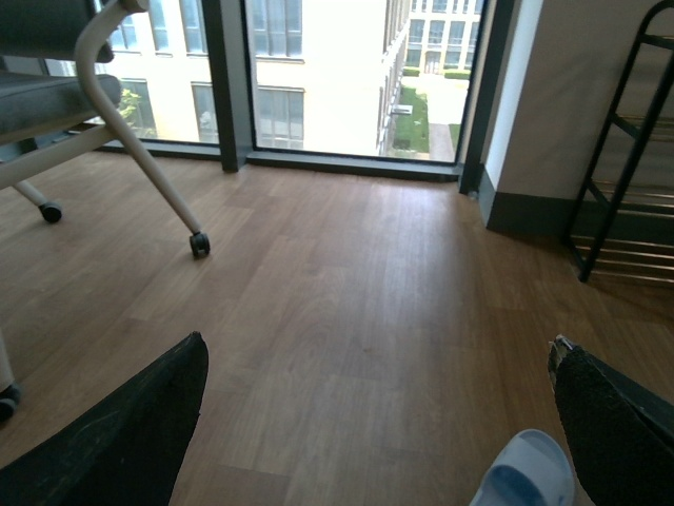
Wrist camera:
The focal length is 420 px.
Need depth of point <506, 123> from the camera.
Options: 93.7 inches | 43.9 inches
43.9 inches
In this picture, how far from the camera is point <119, 481>?
Options: 1.6 inches | 2.6 inches
2.6 inches
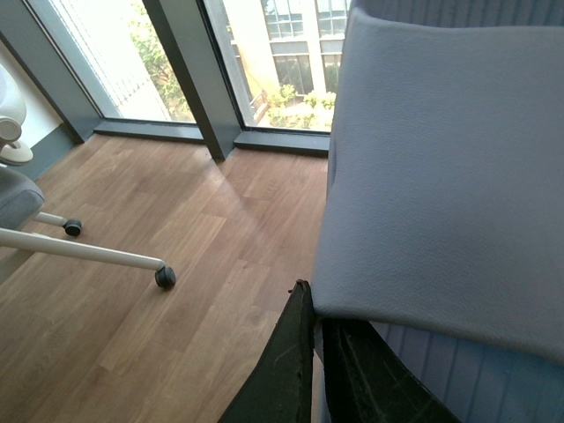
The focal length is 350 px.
Need depth of point <147, 197> from the camera.
Options: 32.1 inches | 52.4 inches | 85.7 inches
52.4 inches
In this picture, how far from the camera is point <521, 341>?
Options: 1.4 inches | 4.8 inches | 0.7 inches | 2.5 inches
2.5 inches
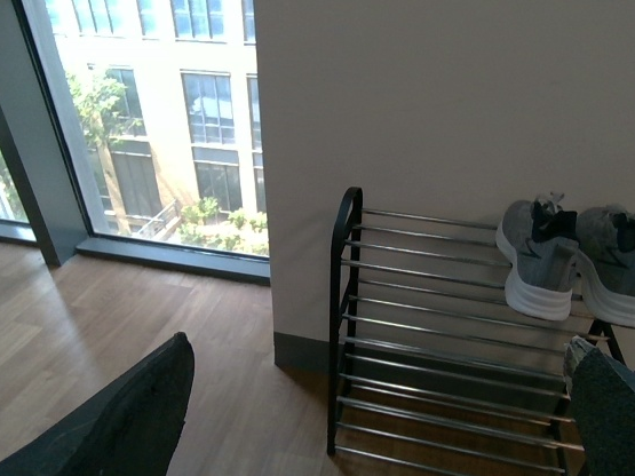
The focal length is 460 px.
Need depth of point <389, 56> from the camera.
Options: 54.2 inches | 18.1 inches | 26.1 inches | 37.6 inches
26.1 inches
In this picture, how far from the camera is point <148, 267>?
Options: 34.4 inches | 63.5 inches
63.5 inches
